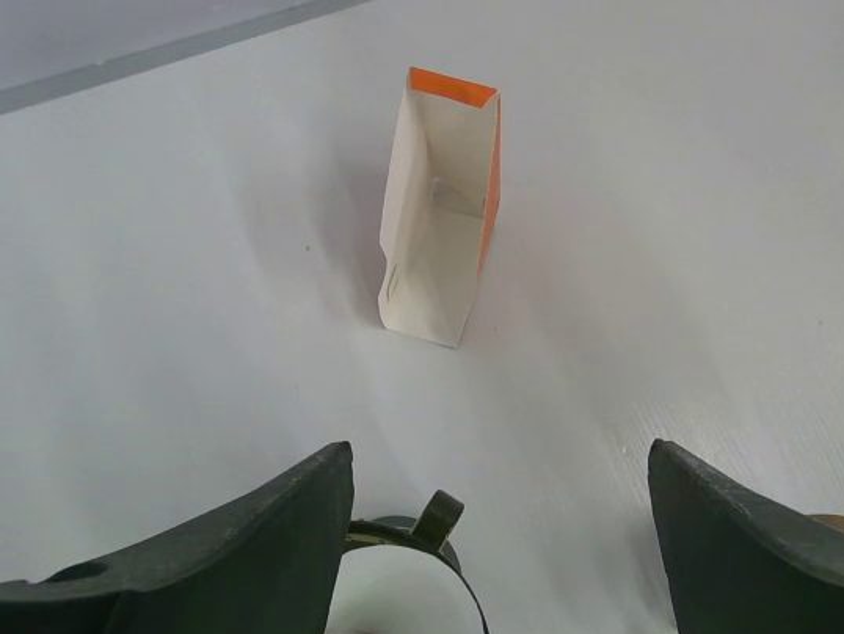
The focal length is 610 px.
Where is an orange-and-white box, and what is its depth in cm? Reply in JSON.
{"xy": [441, 212], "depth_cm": 46.4}
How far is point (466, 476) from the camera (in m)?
0.437
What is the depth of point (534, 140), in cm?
48.6
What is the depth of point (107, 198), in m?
0.447
